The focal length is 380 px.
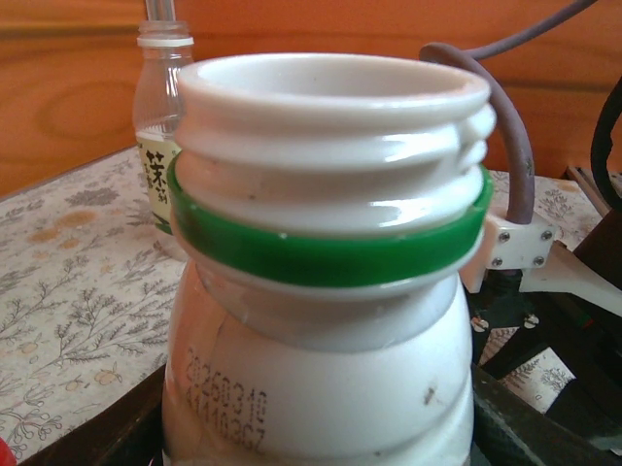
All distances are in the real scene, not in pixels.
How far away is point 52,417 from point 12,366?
0.061 meters

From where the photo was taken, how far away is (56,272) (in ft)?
1.108

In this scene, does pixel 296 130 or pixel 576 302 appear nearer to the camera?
pixel 296 130

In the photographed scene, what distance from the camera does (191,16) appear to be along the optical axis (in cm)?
68.3

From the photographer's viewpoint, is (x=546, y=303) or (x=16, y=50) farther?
(x=16, y=50)

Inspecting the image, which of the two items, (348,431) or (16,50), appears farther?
(16,50)

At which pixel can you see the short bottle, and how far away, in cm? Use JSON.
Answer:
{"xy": [321, 388], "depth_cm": 5.6}

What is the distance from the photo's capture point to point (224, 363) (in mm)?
60

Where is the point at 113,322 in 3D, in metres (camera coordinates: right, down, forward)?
(-0.150, 0.069, 0.285)

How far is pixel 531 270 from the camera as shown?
0.152 meters

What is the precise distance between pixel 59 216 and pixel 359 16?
51.3cm

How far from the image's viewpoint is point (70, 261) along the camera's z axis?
353 mm

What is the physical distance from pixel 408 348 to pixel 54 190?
0.562 m

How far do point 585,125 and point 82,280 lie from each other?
2.285 ft

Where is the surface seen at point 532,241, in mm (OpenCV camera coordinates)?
(85, 4, 146)

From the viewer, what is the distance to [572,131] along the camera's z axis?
58.1cm

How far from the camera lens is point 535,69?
557mm

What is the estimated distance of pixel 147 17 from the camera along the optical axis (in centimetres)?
68.5
